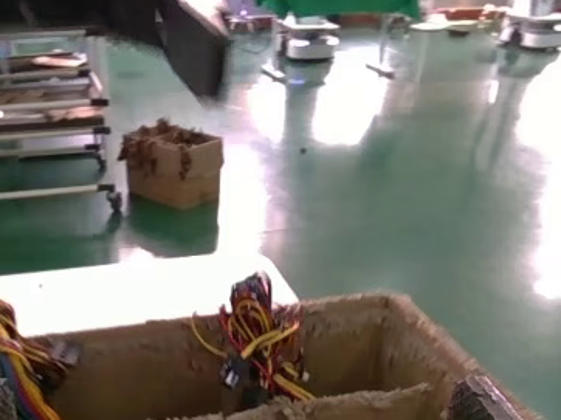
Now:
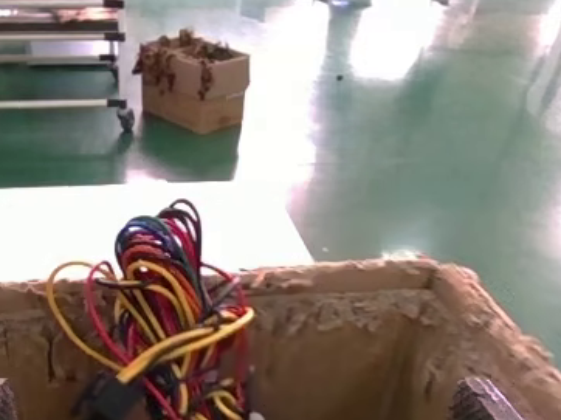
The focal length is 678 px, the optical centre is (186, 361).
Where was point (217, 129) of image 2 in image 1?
[198, 204]
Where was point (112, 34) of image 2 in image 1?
[98, 128]
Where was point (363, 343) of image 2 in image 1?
[353, 341]
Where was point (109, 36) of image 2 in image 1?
[96, 130]
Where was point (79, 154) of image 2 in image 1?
[75, 235]
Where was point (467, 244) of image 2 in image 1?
[433, 291]
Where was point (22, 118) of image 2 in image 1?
[19, 206]
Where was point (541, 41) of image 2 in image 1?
[481, 105]
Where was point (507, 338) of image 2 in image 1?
[425, 329]
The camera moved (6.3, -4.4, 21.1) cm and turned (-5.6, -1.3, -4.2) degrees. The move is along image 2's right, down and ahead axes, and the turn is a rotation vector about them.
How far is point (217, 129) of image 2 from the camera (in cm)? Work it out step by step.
Match in image 1: (198, 204)
Lens distortion: small
Without the rotation = (198, 204) rotated by (5.6, 1.3, 4.2) degrees = (228, 134)
Parallax in x = 228 - 217 = 11 px
Pixels from centre = 228 - 186 = 42 px
Depth = (focal length * move right - pixels from centre * move ahead) / parallax = (678 * 6.3 - 42 * 21.1) / 11 = (4271.4 - 886.2) / 11 = 3385.2 / 11 = 307.7 cm
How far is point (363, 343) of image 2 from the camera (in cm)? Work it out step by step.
Match in image 1: (353, 341)
Lens distortion: small
Without the rotation = (353, 341) rotated by (5.6, 1.3, 4.2) degrees = (374, 287)
Parallax in y = 287 - 343 = -56 px
Pixels from centre = 287 - 361 = -74 px
Depth = (focal length * move down - pixels from centre * move ahead) / parallax = (678 * (-4.4) - (-74) * 21.1) / (-56) = (-2983.2 - (-1561.4)) / (-56) = -1421.8 / (-56) = 25.4 cm
